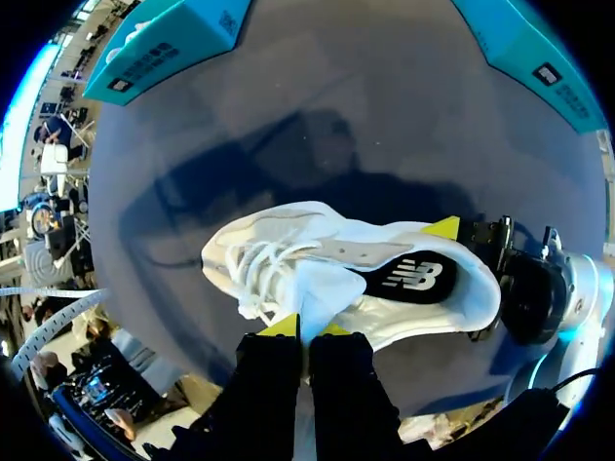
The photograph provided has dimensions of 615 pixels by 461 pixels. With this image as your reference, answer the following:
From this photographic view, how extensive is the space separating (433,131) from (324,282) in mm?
210

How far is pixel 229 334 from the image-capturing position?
28.2cm

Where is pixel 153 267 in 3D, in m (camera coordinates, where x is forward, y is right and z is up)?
(0.303, -0.288, -0.068)

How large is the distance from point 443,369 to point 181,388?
9.303ft

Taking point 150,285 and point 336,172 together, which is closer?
point 336,172

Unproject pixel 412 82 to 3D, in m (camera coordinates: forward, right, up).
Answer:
(0.181, 0.130, 0.183)

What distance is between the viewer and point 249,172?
23.9 centimetres

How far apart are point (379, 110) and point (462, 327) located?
233mm

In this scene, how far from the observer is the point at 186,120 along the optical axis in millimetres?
249

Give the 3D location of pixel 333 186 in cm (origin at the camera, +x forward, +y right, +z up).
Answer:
(22.1, 2.9, 4.8)

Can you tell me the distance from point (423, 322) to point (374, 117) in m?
0.213

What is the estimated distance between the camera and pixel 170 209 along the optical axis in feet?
0.900

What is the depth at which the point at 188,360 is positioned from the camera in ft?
1.061

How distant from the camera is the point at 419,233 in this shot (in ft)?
0.447

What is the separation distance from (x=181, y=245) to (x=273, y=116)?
0.753 ft

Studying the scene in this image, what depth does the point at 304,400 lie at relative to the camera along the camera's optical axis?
274 millimetres

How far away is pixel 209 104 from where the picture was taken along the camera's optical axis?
0.781 ft

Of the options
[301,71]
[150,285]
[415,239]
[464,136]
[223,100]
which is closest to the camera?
[415,239]

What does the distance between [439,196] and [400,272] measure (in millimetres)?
101

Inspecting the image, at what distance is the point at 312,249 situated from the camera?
13.6 centimetres

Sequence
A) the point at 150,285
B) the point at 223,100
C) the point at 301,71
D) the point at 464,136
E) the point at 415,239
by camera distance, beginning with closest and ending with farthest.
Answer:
the point at 415,239
the point at 464,136
the point at 301,71
the point at 223,100
the point at 150,285

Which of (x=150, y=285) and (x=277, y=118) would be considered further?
(x=150, y=285)

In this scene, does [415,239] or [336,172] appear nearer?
[415,239]
